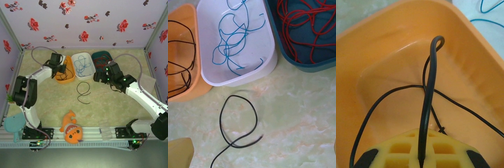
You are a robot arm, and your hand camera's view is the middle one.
the white bin located at (252, 74) from gripper fingertips:
16.9 centimeters
the orange bin located at (183, 95) sideways correction:
left by 16.5 centimeters
forward distance from the gripper tips along the gripper's pointing direction to the dark teal bin located at (332, 62):
13.3 centimeters
the orange bin located at (183, 95) forward separation from fingertips along the gripper's pointing direction:
19.5 centimeters
